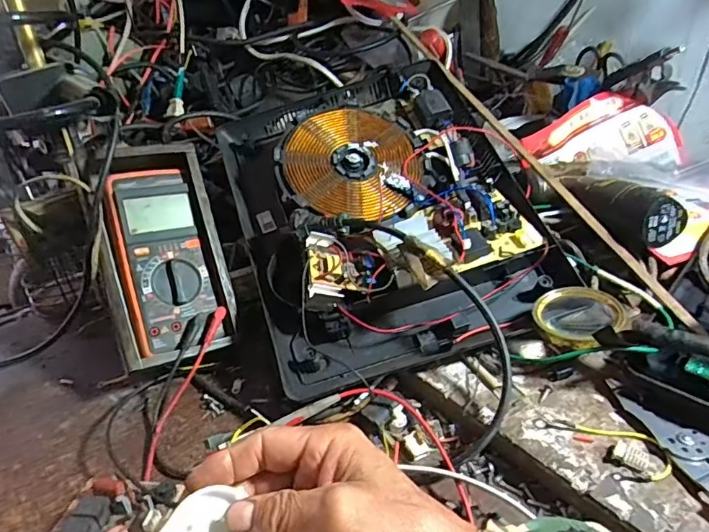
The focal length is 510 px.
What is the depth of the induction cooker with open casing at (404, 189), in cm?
53.8
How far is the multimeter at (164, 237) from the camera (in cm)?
48.1
